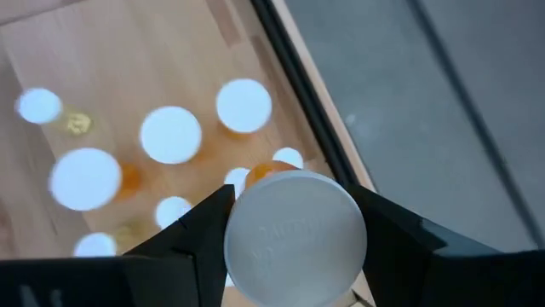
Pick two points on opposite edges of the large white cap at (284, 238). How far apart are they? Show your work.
True size ≈ 4.2 cm
Endpoints: (225, 237), (365, 240)
Size in pixels = √((365 − 225)² + (240 − 237)²) = 140 px
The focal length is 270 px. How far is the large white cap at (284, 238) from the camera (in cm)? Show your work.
Distance = focal length × true size / size in pixels = 270 × 4.2 / 140 = 8.1 cm
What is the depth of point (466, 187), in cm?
138.8
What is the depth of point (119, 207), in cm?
26.0
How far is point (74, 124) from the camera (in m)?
0.263
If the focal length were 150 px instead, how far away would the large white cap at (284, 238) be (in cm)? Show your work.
Distance = focal length × true size / size in pixels = 150 × 4.2 / 140 = 4.5 cm
